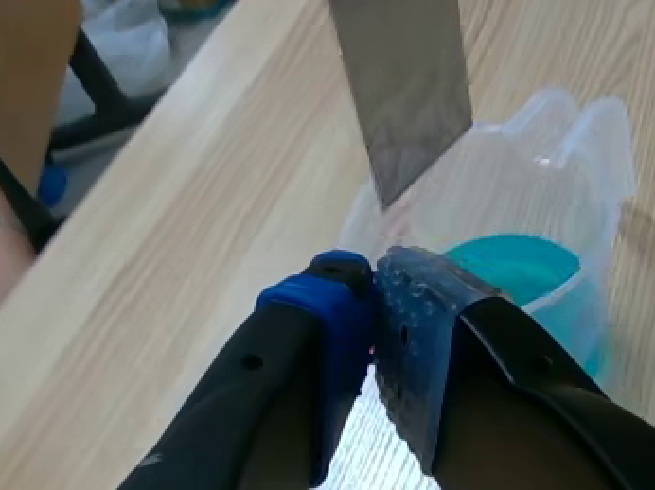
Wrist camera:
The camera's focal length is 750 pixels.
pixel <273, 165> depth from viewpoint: 45.4 centimeters
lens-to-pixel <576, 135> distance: 26.6 centimeters
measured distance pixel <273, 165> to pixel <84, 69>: 146.2 centimeters
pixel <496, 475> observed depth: 9.1 centimeters
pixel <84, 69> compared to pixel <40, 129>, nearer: pixel <40, 129>
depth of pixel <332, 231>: 39.8 centimeters
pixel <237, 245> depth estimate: 41.6 centimeters
